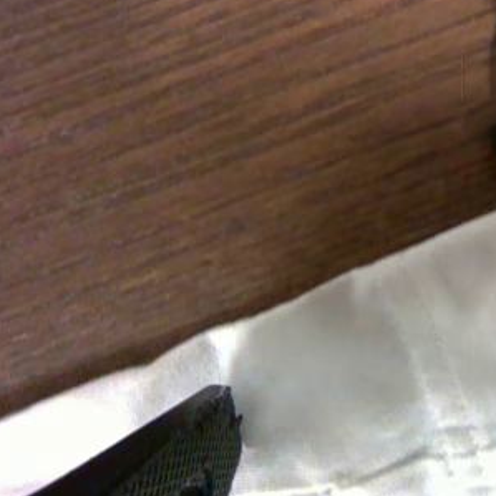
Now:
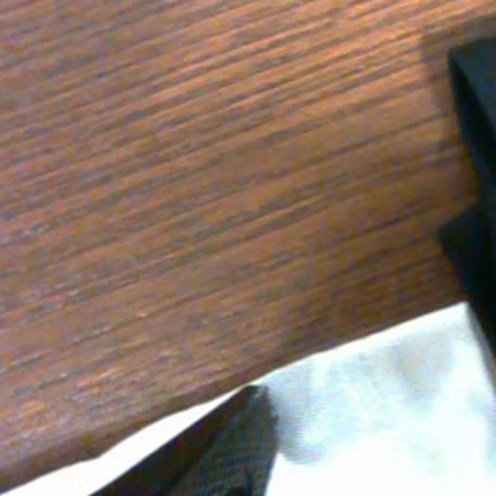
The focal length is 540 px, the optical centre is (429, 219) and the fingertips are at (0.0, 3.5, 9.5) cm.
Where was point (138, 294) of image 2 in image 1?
[179, 196]
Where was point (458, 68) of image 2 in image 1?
out of view
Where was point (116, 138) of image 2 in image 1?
[154, 34]
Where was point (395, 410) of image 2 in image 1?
[440, 323]
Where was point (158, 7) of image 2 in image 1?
out of view
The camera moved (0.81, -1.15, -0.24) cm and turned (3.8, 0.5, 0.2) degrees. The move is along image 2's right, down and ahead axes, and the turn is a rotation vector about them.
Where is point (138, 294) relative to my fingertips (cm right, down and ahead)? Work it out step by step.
In image 1: (179, 196)
Lens distortion: small
With the camera's turn undone = (179, 196) rotated by (-3.8, -0.5, -0.2) degrees = (173, 233)
Parallax in y = 233 − 294 = -61 px
Pixels from centre = 233 − 219 = 14 px
Depth = (focal length × move down − pixels from centre × move ahead) / parallax = (540 × (-1.15) − 14 × (-0.24)) / (-61) = (-621 − (-3.36)) / (-61) = -617.64 / (-61) = 10.1 cm
Right of the camera = (x − centre x) × depth / focal length = (138 − 429) × 10.1 / 540 = -5.4 cm
Down from the camera = (y − centre y) × depth / focal length = (294 − 219) × 10.1 / 540 = 1.4 cm
Offset = (right, down, depth) − fingertips = (-5.4, 1.4, 10.1) − (0.0, 3.5, 9.5) = (-5.4, -2.1, 0.6) cm
Would closing now pinch that exact spot? no
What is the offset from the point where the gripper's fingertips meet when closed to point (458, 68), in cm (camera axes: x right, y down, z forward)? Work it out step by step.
In image 1: out of view, so can't triangulate
Depth by eye ≈ 9.4 cm
Right of the camera = (x − centre x) × depth / focal length = (458 − 429) × 9.4 / 540 = 0.5 cm
Down from the camera = (y − centre y) × depth / focal length = (68 − 219) × 9.4 / 540 = -2.6 cm
Offset = (right, down, depth) − fingertips = (0.5, -2.6, 9.4) − (0.0, 3.5, 9.5) = (0.5, -6.1, -0.1) cm
Would closing now pinch that exact spot? no
